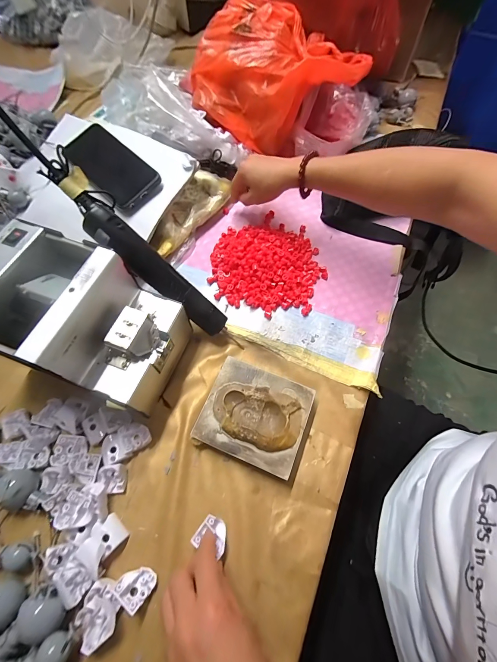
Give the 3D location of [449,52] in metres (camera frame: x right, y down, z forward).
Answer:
(0.563, -0.780, 0.797)

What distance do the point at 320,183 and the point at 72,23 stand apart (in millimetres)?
795

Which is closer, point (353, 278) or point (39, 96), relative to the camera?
point (353, 278)

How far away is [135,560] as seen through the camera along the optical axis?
28.7 cm

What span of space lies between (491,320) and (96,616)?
1657 millimetres

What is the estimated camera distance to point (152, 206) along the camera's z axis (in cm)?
42.4

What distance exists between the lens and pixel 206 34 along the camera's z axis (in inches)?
19.95

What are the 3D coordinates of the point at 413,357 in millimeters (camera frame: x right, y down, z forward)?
(684, 110, 1185)

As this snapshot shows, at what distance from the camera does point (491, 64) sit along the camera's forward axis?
0.945m

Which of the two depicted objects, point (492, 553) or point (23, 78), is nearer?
point (492, 553)

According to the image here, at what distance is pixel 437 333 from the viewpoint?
128.7cm

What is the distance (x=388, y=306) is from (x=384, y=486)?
0.249m

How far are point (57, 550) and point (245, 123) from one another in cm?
64.5

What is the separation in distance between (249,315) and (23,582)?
1.224ft

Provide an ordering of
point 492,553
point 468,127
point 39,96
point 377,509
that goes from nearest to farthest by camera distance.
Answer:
point 492,553
point 377,509
point 39,96
point 468,127

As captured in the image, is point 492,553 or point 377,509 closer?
point 492,553

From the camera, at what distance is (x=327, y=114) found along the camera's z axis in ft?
1.917

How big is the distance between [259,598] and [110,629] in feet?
0.441

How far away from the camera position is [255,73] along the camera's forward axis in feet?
1.539

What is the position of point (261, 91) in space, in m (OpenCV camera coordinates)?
(0.022, -0.394, 0.469)

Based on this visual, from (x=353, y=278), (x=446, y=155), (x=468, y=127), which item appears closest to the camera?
(x=446, y=155)

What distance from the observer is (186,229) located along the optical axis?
0.459 m

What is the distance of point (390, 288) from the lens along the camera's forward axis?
1.403 ft
